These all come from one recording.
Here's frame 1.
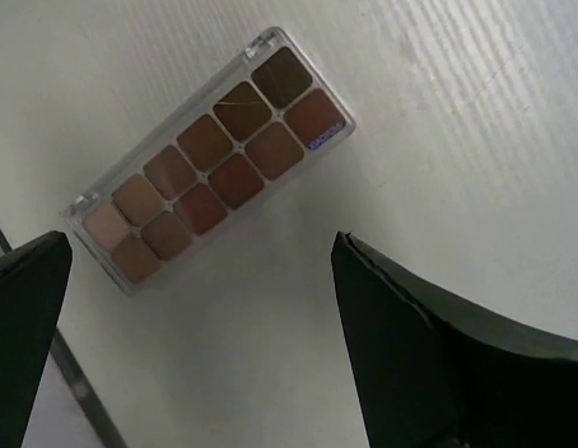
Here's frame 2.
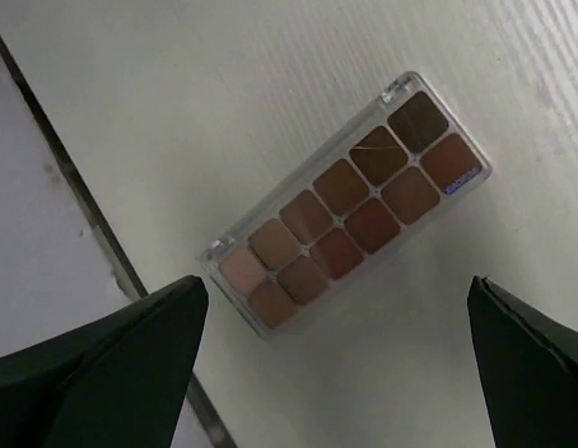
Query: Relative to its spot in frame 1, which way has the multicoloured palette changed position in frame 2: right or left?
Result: right
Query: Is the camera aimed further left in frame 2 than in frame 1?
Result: yes
